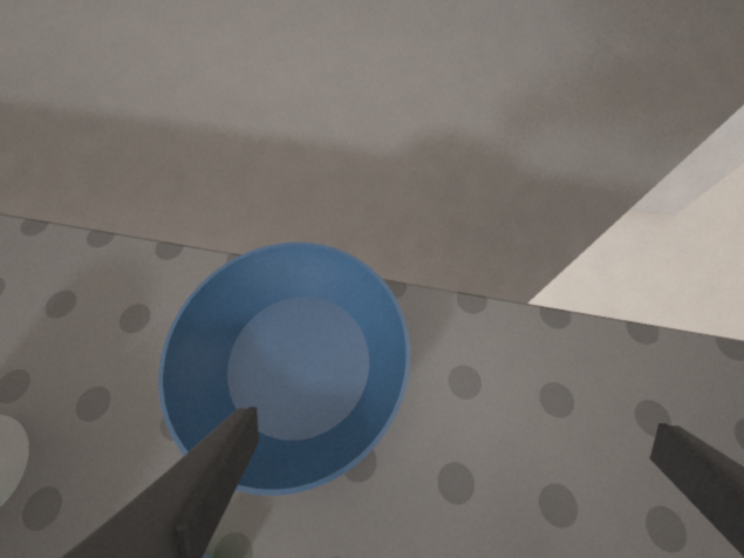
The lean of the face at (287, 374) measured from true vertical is 90 degrees.
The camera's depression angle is 66 degrees.
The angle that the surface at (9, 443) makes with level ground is 88 degrees.
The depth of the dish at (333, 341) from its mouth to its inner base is 1.0 inches.
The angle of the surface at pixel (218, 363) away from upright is 35 degrees.
